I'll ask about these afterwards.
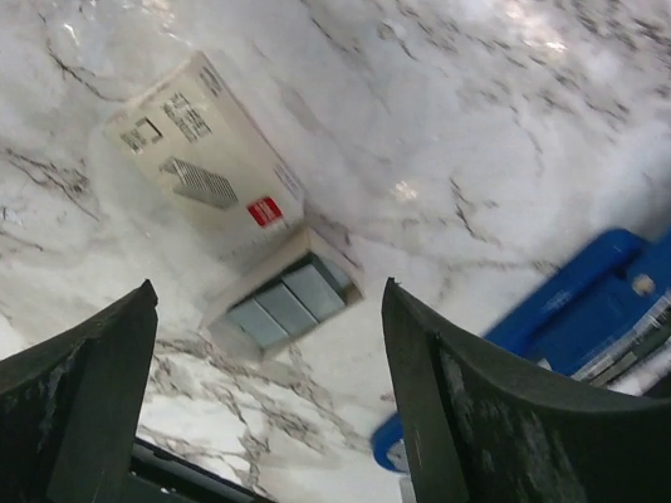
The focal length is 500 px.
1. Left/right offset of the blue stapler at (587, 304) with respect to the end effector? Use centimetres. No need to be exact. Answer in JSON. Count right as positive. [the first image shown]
{"right_cm": 11}
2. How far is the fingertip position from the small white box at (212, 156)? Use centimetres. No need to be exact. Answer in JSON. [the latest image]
{"estimate_cm": 4}
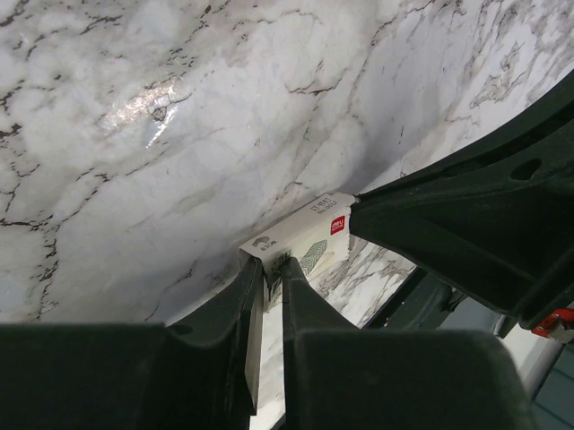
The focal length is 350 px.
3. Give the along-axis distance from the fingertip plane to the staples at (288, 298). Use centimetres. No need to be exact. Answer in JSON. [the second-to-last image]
{"estimate_cm": 1}
